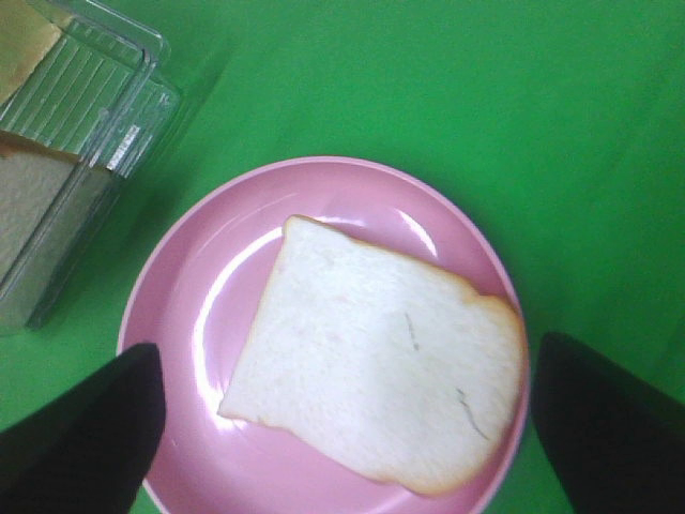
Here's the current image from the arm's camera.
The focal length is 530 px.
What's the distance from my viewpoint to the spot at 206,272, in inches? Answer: 11.8 in
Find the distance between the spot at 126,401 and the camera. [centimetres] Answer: 10.4 cm
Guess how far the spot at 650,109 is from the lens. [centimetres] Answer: 28.5 cm
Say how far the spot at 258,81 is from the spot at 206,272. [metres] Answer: 0.120 m
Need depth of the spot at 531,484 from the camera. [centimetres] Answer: 26.8 cm
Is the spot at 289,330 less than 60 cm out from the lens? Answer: Yes
